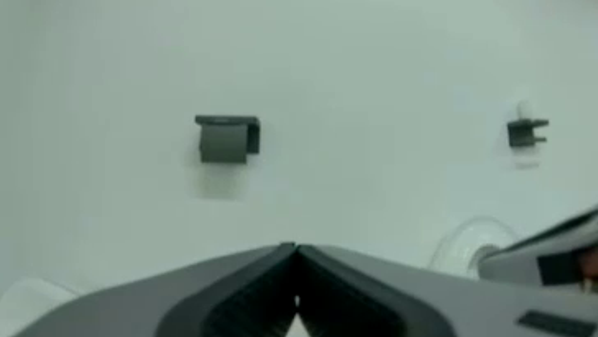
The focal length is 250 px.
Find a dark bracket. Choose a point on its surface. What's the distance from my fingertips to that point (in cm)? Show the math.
Where the fingertips would meet: at (308, 247), depth ≈ 11.0 cm
Dark bracket: at (227, 137), depth ≈ 65.6 cm
Forward = object depth − fingertip depth = 65.6 − 11.0 = 54.6 cm
Right of the fingertips ≈ -18.2 cm
Down from the fingertips ≈ -4.4 cm
Distance = √(forward² + right² + down²) = √(54.6² + (-18.2)² + (-4.4)²) = 57.7 cm
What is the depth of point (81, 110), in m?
0.735
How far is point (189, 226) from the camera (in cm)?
70.3
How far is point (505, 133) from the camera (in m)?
0.820
